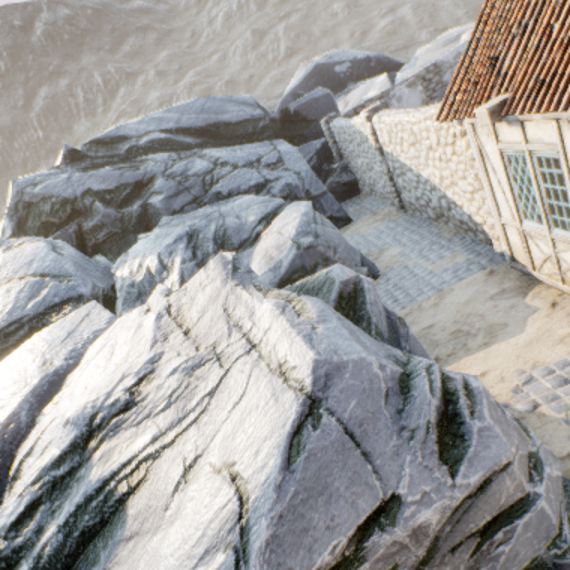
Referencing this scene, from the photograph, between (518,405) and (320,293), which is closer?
(320,293)

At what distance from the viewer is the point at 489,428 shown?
349 cm

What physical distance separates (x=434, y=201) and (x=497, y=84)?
17.5ft

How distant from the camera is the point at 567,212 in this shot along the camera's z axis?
737 centimetres

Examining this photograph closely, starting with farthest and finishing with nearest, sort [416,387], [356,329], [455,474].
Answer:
1. [356,329]
2. [416,387]
3. [455,474]

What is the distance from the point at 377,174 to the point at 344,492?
15554 millimetres

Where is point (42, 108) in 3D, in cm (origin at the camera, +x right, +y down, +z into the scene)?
(-4047, -2874, 8151)

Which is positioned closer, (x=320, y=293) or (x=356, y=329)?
(x=356, y=329)

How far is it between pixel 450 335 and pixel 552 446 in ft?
10.4

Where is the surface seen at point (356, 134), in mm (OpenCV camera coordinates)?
(2352, -5019, 17817)

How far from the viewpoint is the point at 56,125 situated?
262ft

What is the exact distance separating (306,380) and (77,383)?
11.7 ft

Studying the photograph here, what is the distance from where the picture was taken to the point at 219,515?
3.11 metres

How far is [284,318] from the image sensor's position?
4.35 meters

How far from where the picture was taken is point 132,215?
1763 cm

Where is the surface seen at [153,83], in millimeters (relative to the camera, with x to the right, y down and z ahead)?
(-20691, -30594, 78311)

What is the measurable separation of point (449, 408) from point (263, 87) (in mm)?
62796

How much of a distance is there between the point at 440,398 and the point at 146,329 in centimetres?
345

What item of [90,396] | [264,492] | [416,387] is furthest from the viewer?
[90,396]

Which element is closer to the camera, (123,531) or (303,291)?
(123,531)

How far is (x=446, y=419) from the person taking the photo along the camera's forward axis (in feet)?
11.6

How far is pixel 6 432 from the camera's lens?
585 centimetres

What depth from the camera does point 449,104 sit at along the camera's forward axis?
955 centimetres
